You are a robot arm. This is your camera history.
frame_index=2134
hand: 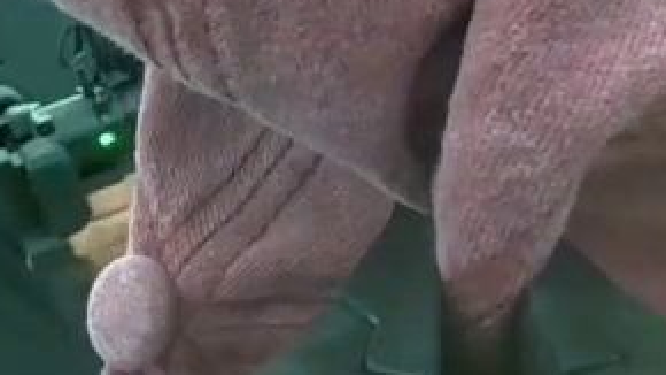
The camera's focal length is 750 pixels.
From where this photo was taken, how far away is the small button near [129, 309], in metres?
0.128 m

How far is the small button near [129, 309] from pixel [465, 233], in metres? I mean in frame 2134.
0.067 m

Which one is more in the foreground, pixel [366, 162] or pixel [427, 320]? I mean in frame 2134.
Pixel [427, 320]

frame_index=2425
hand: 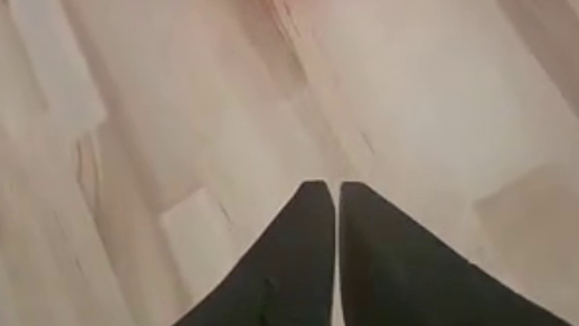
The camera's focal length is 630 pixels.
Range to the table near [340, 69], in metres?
0.363 m

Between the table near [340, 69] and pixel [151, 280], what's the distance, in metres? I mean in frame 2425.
0.186 m

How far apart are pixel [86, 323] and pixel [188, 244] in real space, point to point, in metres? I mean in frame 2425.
0.102 m

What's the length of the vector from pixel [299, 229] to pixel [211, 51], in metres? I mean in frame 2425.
0.328 m

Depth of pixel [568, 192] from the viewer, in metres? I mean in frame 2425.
0.313 m

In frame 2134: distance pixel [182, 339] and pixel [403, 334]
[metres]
0.071 m

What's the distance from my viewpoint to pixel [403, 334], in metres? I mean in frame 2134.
0.068 m

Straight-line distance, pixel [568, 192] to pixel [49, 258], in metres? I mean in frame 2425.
0.346 m

